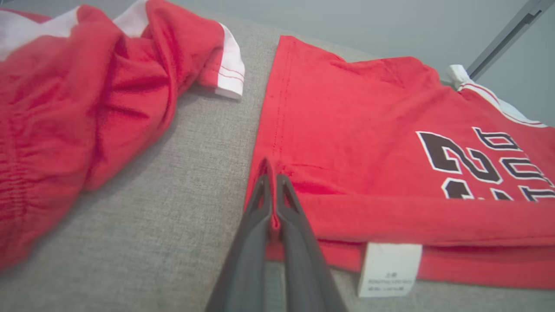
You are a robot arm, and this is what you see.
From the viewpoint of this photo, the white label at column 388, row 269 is 10 centimeters away.
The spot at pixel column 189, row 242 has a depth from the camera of 10 centimeters.
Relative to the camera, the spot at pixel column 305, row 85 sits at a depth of 19 centimeters.
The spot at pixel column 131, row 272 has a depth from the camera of 9 centimeters.
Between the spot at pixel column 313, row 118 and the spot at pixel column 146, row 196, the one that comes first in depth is the spot at pixel column 146, row 196.
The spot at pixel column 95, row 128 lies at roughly 9 centimeters from the camera.
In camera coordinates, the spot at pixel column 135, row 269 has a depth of 9 centimeters.
